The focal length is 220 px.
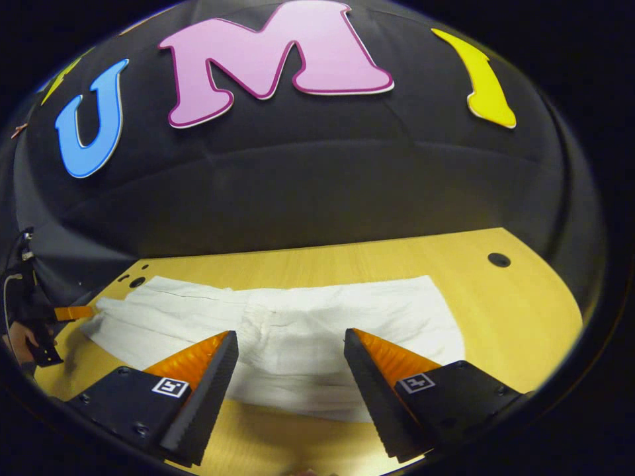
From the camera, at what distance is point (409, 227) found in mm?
421

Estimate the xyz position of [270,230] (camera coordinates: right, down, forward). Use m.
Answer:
(-0.096, -0.018, 0.422)

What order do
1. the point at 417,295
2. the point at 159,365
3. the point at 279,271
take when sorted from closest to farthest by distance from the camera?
1. the point at 159,365
2. the point at 417,295
3. the point at 279,271

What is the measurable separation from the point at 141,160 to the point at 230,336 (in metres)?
0.413

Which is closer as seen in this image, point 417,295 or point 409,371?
point 409,371

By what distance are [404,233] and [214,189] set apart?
398 millimetres

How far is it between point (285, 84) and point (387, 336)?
404 millimetres

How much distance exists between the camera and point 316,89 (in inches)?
9.60

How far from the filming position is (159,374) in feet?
0.200

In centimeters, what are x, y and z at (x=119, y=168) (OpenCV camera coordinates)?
(-41.9, -18.2, 28.1)

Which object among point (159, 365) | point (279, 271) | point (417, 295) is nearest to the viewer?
point (159, 365)

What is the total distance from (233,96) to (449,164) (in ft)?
1.291

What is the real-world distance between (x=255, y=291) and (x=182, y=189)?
0.265m

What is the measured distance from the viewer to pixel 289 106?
26.1cm

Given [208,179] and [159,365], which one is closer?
[159,365]

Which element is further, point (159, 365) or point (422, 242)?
point (422, 242)

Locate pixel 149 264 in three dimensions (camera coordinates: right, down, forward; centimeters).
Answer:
(-49.3, 8.9, 47.5)

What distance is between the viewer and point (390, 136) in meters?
0.296

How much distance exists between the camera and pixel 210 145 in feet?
0.949

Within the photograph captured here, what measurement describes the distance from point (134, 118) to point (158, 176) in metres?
0.161

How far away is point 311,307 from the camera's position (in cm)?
27.1

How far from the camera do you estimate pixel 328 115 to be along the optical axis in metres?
0.274

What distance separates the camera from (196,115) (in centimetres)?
24.6
